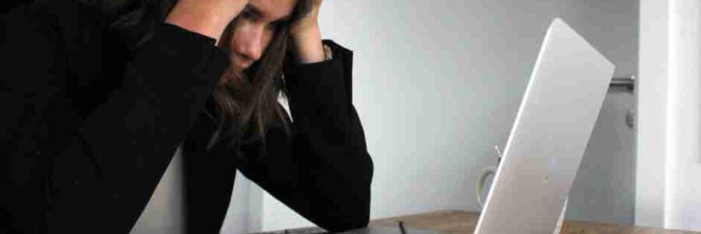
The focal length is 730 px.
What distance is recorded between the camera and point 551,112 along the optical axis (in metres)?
0.74

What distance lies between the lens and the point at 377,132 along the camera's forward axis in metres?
1.79

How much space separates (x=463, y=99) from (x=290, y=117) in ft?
3.53

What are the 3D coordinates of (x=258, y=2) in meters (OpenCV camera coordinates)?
(-0.11, -0.14, 0.89)

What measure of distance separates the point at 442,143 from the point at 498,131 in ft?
1.30

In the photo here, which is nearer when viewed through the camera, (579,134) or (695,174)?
(579,134)

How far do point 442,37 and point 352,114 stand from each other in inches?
37.9

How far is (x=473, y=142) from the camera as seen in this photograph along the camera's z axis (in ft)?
7.53

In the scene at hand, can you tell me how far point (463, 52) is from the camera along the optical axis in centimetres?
216

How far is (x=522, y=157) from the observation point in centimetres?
69

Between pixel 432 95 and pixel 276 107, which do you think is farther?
pixel 432 95

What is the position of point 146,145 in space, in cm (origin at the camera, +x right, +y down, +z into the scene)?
(-20, 3, 72)

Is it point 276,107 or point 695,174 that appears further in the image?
point 695,174

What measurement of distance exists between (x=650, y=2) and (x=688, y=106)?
0.90 ft

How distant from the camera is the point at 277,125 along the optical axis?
117 centimetres

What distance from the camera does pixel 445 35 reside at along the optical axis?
208 cm

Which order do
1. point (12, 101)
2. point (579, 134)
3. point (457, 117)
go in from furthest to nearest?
1. point (457, 117)
2. point (579, 134)
3. point (12, 101)

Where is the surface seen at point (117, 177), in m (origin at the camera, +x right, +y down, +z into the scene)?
(-0.23, 0.06, 0.71)

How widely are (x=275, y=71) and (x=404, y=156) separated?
913 millimetres

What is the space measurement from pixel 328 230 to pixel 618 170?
6.23ft

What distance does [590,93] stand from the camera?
83cm

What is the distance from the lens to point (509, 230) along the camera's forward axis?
2.42ft

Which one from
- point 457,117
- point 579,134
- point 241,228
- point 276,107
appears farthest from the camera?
point 457,117
